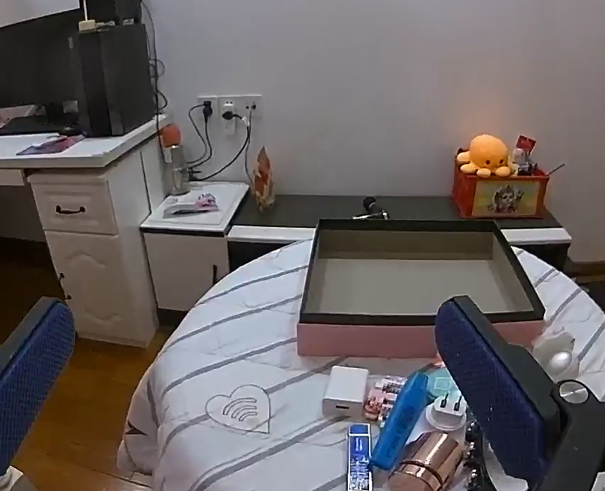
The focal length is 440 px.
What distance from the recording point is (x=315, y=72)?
148.6cm

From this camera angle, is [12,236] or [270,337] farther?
[12,236]

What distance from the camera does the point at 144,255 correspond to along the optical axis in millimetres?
1451

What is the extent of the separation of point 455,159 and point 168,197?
3.525 feet

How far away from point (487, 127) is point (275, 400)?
4.759ft

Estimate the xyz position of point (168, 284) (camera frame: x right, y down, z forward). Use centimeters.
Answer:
(-47.3, 14.6, 150.9)

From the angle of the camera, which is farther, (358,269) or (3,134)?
(3,134)

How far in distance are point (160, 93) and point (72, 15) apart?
471mm

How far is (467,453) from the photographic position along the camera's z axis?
0.344 m

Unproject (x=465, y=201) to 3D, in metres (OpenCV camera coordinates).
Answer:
(0.577, -0.136, 1.462)

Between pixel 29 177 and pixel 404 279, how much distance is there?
1175mm

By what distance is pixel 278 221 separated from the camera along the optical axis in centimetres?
149.2

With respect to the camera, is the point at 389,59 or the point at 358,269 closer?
the point at 358,269

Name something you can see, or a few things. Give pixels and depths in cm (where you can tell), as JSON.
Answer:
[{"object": "orange toy box", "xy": [499, 193], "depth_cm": 141.5}, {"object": "white charger cube", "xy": [348, 391], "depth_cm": 41.6}, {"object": "low cabinet", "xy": [402, 214]}, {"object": "copper cylinder", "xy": [423, 472], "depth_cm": 30.4}, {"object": "monitor", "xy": [34, 70], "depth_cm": 137.9}, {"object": "striped cloth", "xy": [261, 485], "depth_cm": 33.7}]

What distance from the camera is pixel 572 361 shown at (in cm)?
41.0

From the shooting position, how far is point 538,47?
4.468 ft

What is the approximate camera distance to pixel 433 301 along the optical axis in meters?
0.562

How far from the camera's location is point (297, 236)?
139.6 centimetres
